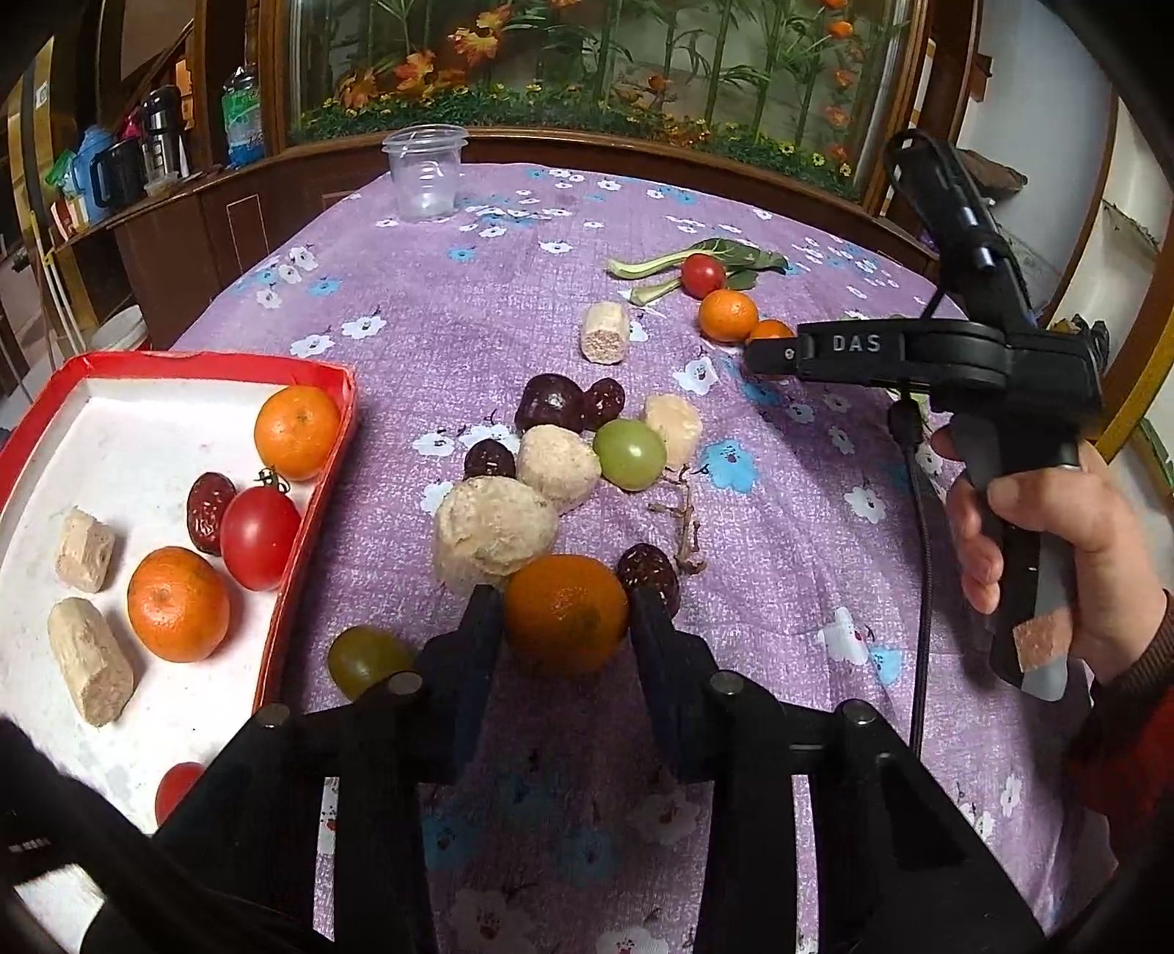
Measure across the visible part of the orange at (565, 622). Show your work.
Real size ≈ 3.2 cm
Edge pixels: (565, 554), (565, 675)
Size in pixels = 675 - 554 = 121 px
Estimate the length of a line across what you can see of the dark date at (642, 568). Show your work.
Real size ≈ 2.2 cm
Edge pixels: (622, 555), (679, 593)
Size in pixels = √((679 - 622)² + (593 - 555)²) = 69 px
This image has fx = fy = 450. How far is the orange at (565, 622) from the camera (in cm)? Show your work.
Distance = focal length · real size / size in pixels = 450 · 3.2 / 121 = 11.9 cm
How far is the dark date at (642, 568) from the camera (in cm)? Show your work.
Distance = focal length · real size / size in pixels = 450 · 2.2 / 69 = 14.3 cm
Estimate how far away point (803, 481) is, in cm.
18.2
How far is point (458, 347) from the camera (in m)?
0.22
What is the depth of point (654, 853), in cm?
9.3
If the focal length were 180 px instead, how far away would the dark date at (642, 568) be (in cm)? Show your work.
Distance = focal length · real size / size in pixels = 180 · 2.2 / 69 = 5.7 cm
